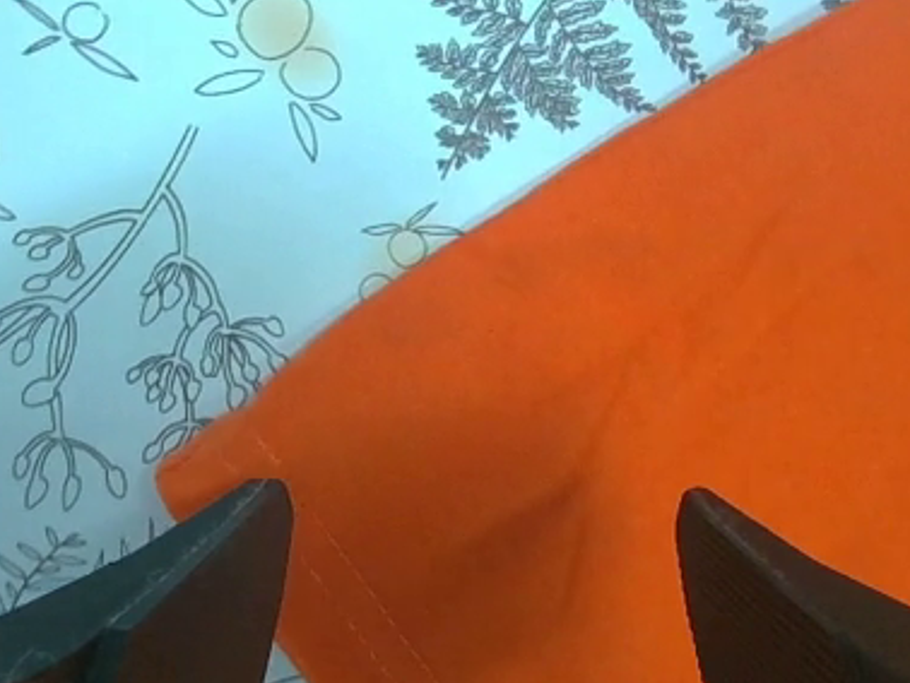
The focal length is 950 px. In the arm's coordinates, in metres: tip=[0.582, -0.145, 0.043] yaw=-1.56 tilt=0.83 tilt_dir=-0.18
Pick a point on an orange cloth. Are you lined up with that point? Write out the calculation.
Orange cloth: at (826, 297)
Going straight down, the gripper lands at: (452, 482)
Offset right in the picture ≈ 0.071 m
Offset up in the picture ≈ 0.034 m
Picture right, in the arm's axes = (cos(yaw), sin(yaw)) = (cos(-1.56), sin(-1.56)) = (0.011, -1.000)
Picture up, in the arm's axes = (-sin(yaw), cos(yaw)) = (1.000, 0.011)
Move = offset right · picture right + offset up · picture up = 0.071 · (0.011, -1.000) + 0.034 · (1.000, 0.011) = (0.035, -0.071) m
Target = tip + move = (0.582, -0.145) + (0.035, -0.071) = (0.617, -0.216) m
Distance to move = √(0.035² + (-0.071)²) = 0.079 m
Lined up (within 0.02 m)? 0.079 ≥ 0.02, so no
